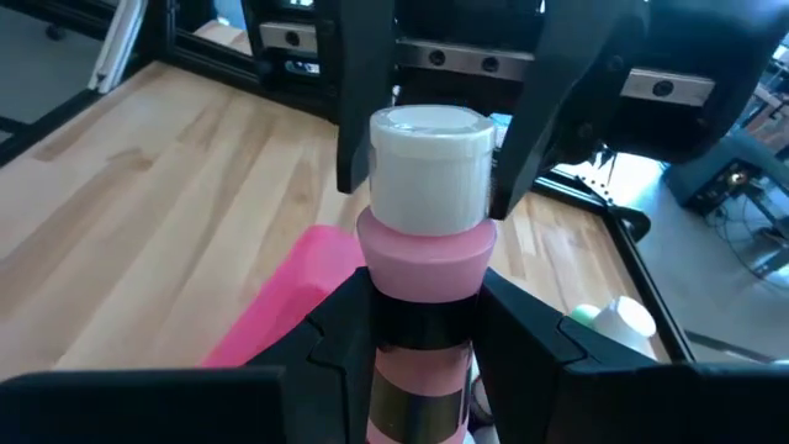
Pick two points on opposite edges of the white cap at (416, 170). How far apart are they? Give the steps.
Actual size ≈ 2.4 cm
Edges: (371, 170), (490, 170)
Size in the image = 490 − 371 = 119 px
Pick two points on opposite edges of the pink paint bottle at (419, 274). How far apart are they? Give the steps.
Actual size ≈ 2.4 cm
Edges: (371, 274), (483, 274)
Size in the image = 483 − 371 = 112 px
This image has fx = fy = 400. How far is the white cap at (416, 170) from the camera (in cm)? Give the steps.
Depth = focal length × actual size / size in the image = 400 × 2.4 / 119 = 8.1 cm
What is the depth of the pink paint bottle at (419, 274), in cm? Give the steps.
Depth = focal length × actual size / size in the image = 400 × 2.4 / 112 = 8.6 cm
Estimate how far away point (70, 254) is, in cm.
31.7
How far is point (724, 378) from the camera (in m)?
0.035
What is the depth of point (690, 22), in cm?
12.7
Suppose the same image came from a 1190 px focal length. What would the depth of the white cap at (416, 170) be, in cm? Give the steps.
Depth = focal length × actual size / size in the image = 1190 × 2.4 / 119 = 24.0 cm
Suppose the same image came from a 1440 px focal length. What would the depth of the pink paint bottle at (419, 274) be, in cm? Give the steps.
Depth = focal length × actual size / size in the image = 1440 × 2.4 / 112 = 30.9 cm
